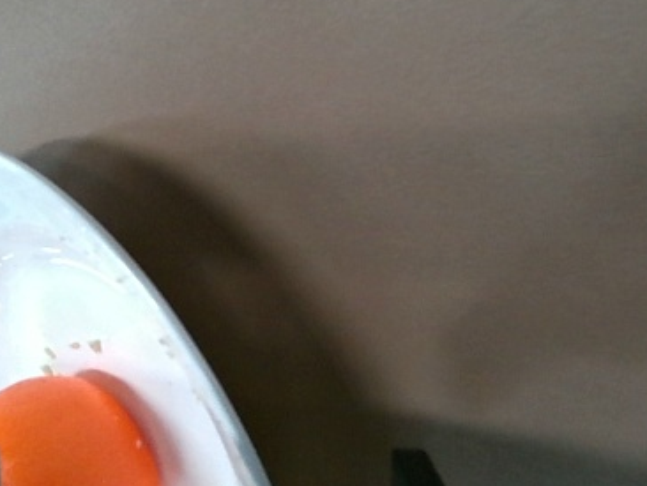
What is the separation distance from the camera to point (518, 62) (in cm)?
12.1

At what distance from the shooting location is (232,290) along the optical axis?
7.30 inches

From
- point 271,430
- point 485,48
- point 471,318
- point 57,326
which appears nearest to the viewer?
point 485,48

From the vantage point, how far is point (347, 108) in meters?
0.14

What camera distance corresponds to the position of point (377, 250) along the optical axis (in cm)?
15.3

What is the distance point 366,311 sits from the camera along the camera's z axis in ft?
0.53

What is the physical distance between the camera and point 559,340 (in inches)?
5.32

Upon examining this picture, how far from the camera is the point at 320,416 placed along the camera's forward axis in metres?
0.18

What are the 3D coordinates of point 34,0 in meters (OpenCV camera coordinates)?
(-0.087, -0.073, 0.195)

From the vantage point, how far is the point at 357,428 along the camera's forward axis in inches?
6.91

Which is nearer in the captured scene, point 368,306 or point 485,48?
point 485,48

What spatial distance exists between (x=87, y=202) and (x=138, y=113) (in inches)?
1.77

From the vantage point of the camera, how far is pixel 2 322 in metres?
0.26

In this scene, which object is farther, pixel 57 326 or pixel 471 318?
pixel 57 326

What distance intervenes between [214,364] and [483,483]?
0.270 ft

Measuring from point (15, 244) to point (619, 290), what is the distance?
190 mm

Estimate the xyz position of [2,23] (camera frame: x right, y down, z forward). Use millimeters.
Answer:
(-104, -71, 209)

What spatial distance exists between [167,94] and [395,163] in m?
0.07

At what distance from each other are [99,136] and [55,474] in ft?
0.33

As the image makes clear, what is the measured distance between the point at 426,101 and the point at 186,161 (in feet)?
0.24

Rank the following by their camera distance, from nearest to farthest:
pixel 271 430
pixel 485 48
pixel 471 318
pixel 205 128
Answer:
1. pixel 485 48
2. pixel 471 318
3. pixel 205 128
4. pixel 271 430

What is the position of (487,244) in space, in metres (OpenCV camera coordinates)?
(0.031, 0.000, 0.137)

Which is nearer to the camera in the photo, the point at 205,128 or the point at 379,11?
the point at 379,11
